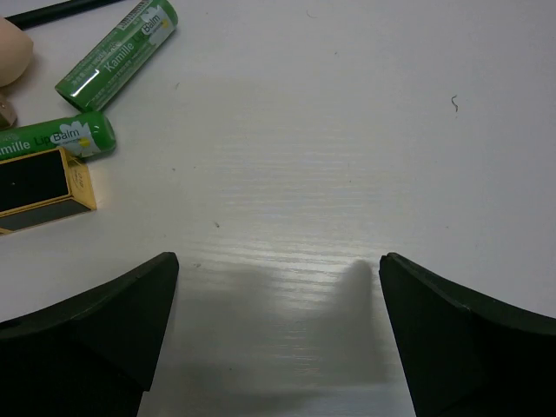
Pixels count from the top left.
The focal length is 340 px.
Let me know the depth of the spot at pixel (449, 287). Give it in m.
0.10 m.
Tell which is farther away: the spot at pixel (420, 395) or the spot at pixel (19, 130).
The spot at pixel (19, 130).
Give me the direct distance from the spot at pixel (38, 115) to the spot at pixel (449, 287). Give it in m.
0.19 m.
I need to know which is nearer the camera, the spot at pixel (38, 115) or the spot at pixel (541, 144).
The spot at pixel (38, 115).
Find out if the spot at pixel (222, 150) is farther than 0.2 m from the camera
True or false?
False.
